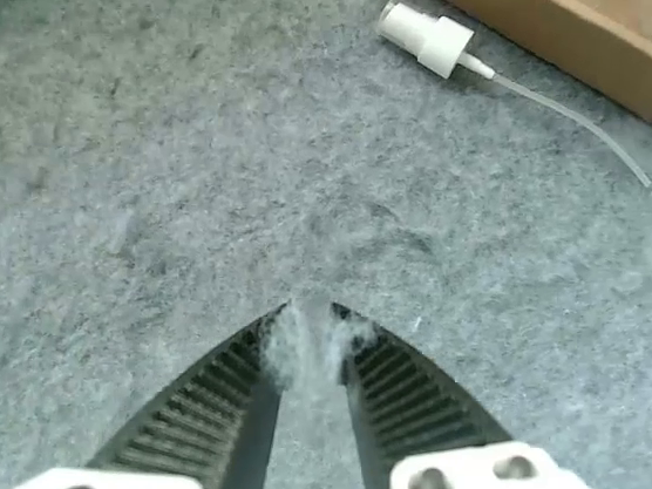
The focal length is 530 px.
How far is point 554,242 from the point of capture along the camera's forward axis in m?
0.250

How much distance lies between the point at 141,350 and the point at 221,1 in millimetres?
169

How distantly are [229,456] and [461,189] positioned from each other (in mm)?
194

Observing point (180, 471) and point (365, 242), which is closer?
point (180, 471)

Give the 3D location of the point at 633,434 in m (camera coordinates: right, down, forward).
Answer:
(0.141, 0.087, 0.244)

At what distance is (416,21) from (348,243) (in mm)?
105

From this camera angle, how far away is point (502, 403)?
0.800 ft

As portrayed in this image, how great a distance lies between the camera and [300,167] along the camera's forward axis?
24.9cm

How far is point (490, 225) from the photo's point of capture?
250 mm

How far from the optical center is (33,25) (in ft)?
0.827

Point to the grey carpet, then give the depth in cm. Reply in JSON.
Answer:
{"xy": [126, 136], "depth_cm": 24.8}

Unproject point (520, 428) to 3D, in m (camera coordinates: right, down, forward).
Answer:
(0.088, 0.084, 0.243)

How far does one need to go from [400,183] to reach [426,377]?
0.159 m

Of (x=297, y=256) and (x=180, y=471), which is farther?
(x=297, y=256)

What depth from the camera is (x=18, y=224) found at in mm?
243

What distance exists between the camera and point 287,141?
0.250 meters

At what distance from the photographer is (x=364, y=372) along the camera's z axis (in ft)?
0.361

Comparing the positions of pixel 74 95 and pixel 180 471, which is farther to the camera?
pixel 74 95
